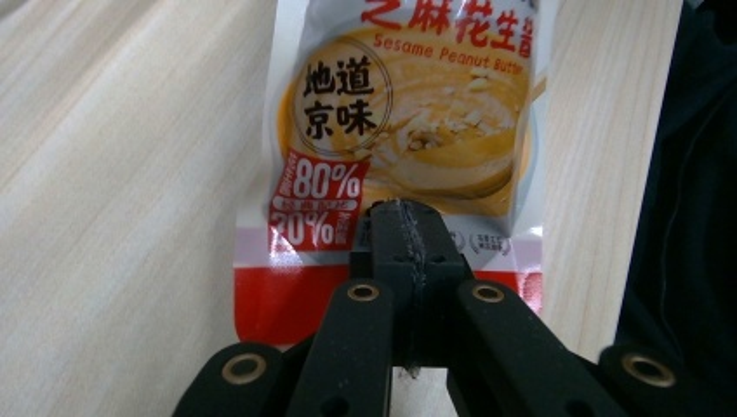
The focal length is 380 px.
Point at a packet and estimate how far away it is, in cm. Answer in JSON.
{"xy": [397, 120], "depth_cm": 10.8}
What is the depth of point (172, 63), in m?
0.125
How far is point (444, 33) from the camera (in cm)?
10.6
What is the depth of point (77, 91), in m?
0.117
